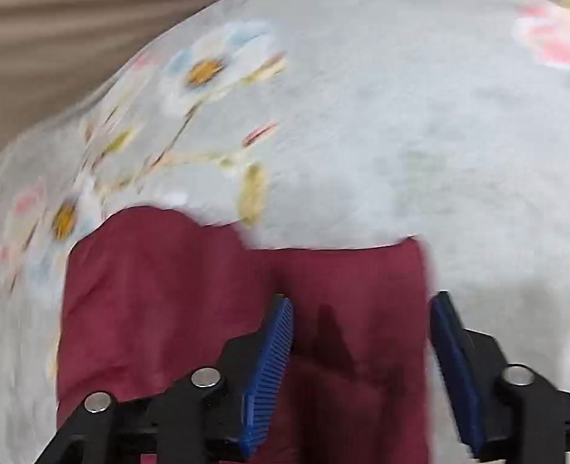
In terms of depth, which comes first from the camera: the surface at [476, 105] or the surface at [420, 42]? the surface at [476, 105]
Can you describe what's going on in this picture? A dark gripper with two fingers reaches in from the bottom edge, over a piece of maroon fabric. The fabric lies on a pale grey cloth printed with flowers and stems. A plain brownish area shows in the top left corner.
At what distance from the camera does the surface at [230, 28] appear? 56.5 cm
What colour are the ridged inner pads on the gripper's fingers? Blue
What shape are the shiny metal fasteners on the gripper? Round
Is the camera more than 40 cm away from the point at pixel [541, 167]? no
